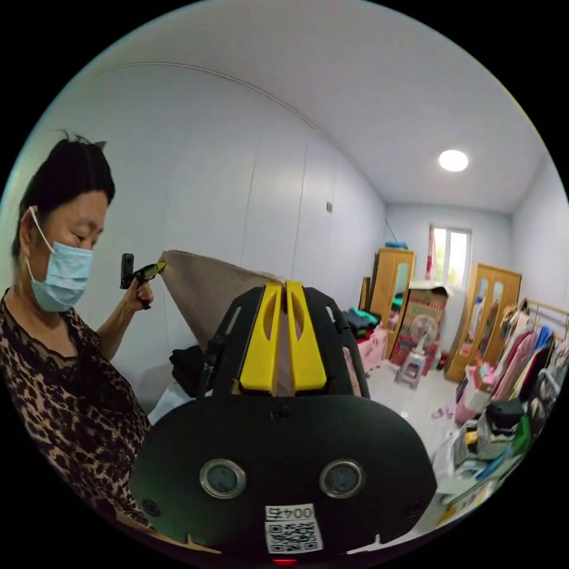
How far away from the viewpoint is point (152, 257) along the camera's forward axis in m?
0.734

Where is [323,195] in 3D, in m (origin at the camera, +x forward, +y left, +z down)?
(1.550, -0.405, -0.996)

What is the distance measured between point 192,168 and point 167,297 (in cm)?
80.0

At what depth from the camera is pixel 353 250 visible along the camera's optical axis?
7.074ft

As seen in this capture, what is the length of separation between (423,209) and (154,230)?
12.482 feet

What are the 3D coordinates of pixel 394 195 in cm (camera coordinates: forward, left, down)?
(237.6, -202.3, -175.6)

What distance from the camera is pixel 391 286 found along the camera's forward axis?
2.441 m

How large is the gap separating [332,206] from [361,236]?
0.858m

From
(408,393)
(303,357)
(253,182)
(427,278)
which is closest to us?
(303,357)

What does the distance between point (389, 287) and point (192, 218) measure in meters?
2.854

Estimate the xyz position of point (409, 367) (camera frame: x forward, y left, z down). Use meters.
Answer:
(1.837, -1.794, 1.122)

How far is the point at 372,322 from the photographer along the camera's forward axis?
201.8 cm

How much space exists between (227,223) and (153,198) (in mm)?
488

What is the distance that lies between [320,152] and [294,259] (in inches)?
48.66

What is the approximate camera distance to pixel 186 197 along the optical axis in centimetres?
78.2

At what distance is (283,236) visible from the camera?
132.3 centimetres

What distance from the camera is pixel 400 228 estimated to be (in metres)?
2.641

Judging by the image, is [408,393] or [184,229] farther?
[408,393]

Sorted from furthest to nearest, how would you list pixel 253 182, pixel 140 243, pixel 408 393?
1. pixel 408 393
2. pixel 253 182
3. pixel 140 243

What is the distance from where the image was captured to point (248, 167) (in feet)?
3.207

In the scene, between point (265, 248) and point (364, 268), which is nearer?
point (265, 248)

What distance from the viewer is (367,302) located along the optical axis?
2.763 meters

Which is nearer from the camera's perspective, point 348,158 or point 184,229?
point 184,229
